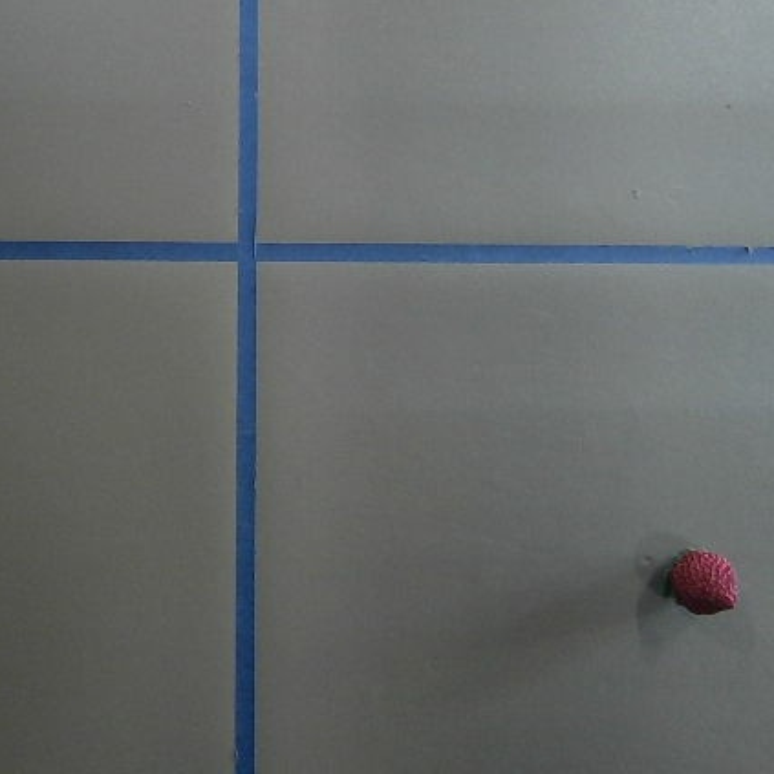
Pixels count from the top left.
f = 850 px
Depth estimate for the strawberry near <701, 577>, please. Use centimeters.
Approx. 41.2 centimeters
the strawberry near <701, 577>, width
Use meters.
Approx. 0.031 meters
